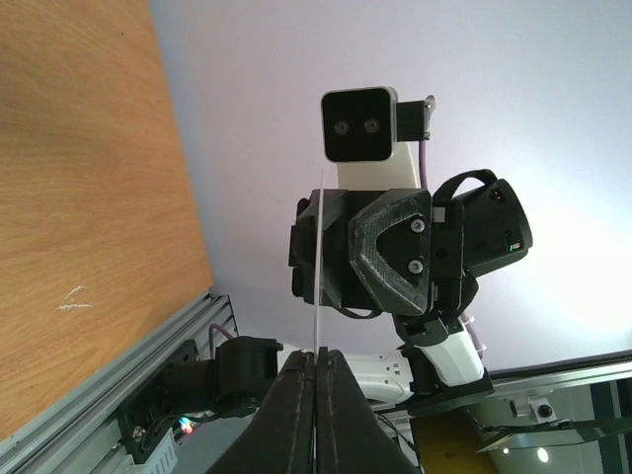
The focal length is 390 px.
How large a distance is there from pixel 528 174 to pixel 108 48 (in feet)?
2.372

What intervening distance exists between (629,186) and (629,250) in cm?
12.0

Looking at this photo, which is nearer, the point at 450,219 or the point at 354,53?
the point at 450,219

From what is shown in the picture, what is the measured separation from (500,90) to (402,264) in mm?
643

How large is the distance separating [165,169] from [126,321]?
0.278 m

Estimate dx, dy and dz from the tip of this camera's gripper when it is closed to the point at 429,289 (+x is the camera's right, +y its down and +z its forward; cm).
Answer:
(6.2, -0.4, 11.3)

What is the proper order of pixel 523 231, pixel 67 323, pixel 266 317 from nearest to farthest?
pixel 523 231 → pixel 67 323 → pixel 266 317

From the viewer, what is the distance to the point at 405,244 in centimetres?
20.0

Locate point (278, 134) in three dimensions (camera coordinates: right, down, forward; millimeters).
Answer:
(-65, -191, 742)

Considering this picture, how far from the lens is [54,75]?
41.1 centimetres

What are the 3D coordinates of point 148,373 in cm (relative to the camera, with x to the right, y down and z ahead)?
(-20.1, 17.1, 46.9)

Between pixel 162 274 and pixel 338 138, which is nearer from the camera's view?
pixel 338 138

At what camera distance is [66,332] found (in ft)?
1.175

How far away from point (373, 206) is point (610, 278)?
77.9 cm

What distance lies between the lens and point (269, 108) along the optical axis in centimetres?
73.7

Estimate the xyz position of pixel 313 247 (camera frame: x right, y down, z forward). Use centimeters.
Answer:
(0.0, 0.6, 16.5)

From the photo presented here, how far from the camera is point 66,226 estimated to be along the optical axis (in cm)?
38.4

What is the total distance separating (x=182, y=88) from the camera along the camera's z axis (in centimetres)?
73.9

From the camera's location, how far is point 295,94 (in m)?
0.732

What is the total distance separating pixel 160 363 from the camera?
49.4 cm

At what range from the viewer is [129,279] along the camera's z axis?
473 mm

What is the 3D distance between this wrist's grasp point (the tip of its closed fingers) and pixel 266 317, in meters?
0.725

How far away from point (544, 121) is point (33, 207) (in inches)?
30.81

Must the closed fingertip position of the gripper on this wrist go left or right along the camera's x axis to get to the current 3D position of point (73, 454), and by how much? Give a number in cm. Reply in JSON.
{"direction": "left", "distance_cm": 21.3}

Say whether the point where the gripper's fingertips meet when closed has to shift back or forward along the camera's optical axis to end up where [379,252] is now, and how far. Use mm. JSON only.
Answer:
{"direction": "forward", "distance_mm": 109}

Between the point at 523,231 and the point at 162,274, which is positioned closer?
the point at 523,231

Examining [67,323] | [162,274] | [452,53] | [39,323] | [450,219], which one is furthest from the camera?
[452,53]
